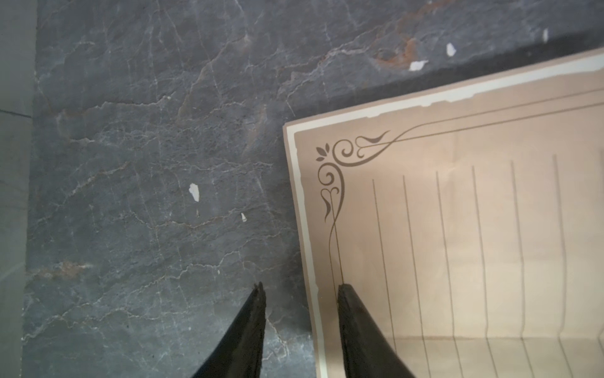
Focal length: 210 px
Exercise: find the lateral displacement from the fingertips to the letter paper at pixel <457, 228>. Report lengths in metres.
0.063 m right.

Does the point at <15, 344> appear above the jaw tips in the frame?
No.

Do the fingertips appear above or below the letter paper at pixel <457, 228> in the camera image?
Below.

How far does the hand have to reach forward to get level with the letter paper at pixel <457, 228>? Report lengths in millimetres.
~6 mm.

